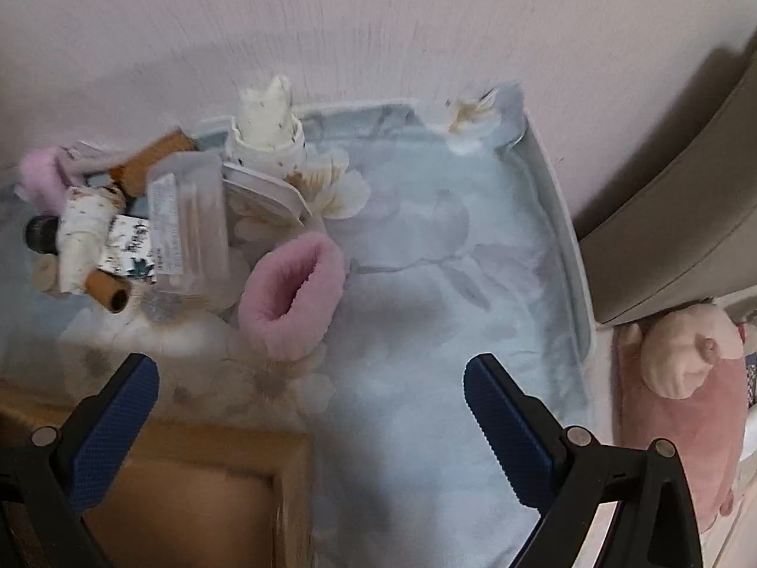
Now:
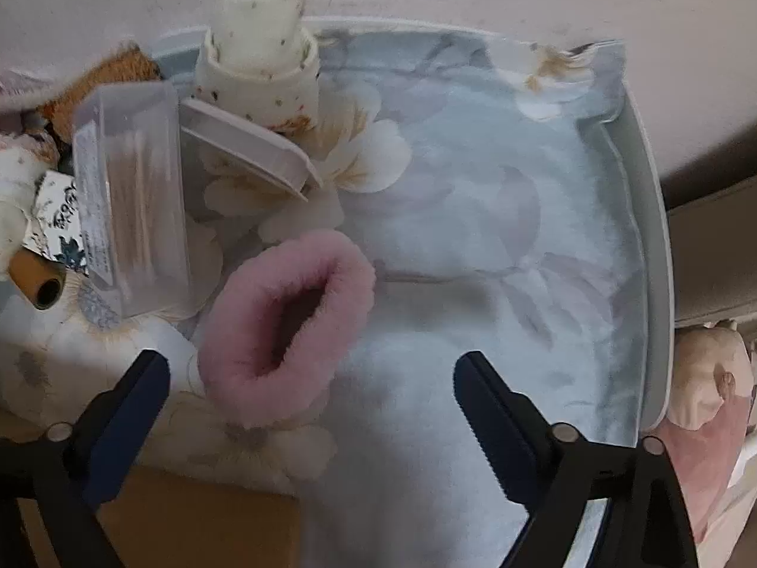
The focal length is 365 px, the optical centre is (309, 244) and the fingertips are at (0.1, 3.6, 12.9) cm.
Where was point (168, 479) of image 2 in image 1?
[209, 430]
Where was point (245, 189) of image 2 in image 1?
[261, 223]
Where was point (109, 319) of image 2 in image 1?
[167, 316]
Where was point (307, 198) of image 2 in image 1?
[303, 224]
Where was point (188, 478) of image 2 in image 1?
[225, 427]
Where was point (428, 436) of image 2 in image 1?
[401, 376]
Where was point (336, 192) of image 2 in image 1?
[322, 220]
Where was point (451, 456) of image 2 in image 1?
[422, 392]
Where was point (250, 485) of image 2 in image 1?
[271, 426]
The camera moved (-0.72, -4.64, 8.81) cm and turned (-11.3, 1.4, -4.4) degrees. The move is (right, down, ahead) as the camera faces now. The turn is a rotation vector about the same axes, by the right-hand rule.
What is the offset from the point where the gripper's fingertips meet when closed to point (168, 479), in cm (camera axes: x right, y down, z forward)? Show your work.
Same point in image 1: (209, 430)
Lens distortion: too large to triangulate
Estimated depth ≈ 13.9 cm
Right of the camera ≈ -6.8 cm
Down from the camera ≈ 11.4 cm
From the fingertips = (right, down, depth) − fingertips = (-6.8, 11.4, 13.9) − (0.1, 3.6, 12.9) = (-6.9, 7.8, 1.0) cm
Would the fingertips close on that exact spot? no
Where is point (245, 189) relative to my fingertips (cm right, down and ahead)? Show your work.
Same point in image 1: (261, 223)
Lens distortion: small
With the camera's turn undone = (261, 223) rotated by (11.3, -1.4, 4.4) degrees = (255, 145)
Parallax in y = 145 − 189 = -44 px
Pixels from centre = 145 − 244 = -99 px
Depth = (focal length × move down − pixels from centre × move ahead) / parallax = (365 × (-4.64) − (-99) × 8.81) / (-44) = (-1693.6 − (-872.19)) / (-44) = -821.41 / (-44) = 18.7 cm
Right of the camera = (x − centre x) × depth / focal length = (245 − 309) × 18.7 / 365 = -3.3 cm
Down from the camera = (y − centre y) × depth / focal length = (189 − 244) × 18.7 / 365 = -2.8 cm
From the fingertips = (right, down, depth) − fingertips = (-3.3, -2.8, 18.7) − (0.1, 3.6, 12.9) = (-3.4, -6.4, 5.8) cm
Would the fingertips close on that exact spot? no
